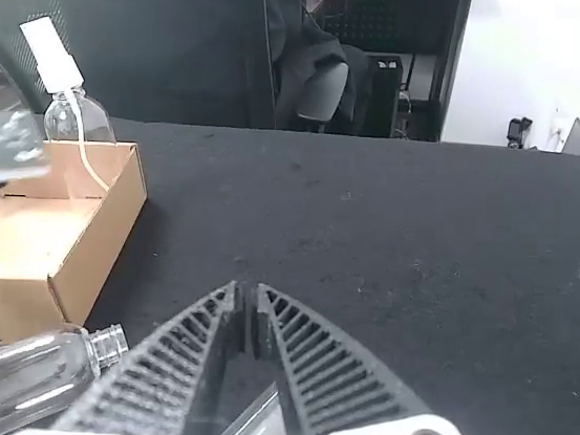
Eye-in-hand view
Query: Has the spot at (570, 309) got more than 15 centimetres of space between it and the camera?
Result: Yes.
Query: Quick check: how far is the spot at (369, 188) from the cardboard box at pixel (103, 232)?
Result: About 19.7 centimetres.
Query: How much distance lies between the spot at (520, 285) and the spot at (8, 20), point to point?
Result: About 68.2 centimetres.
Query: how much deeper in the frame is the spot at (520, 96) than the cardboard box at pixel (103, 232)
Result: About 112.2 centimetres.
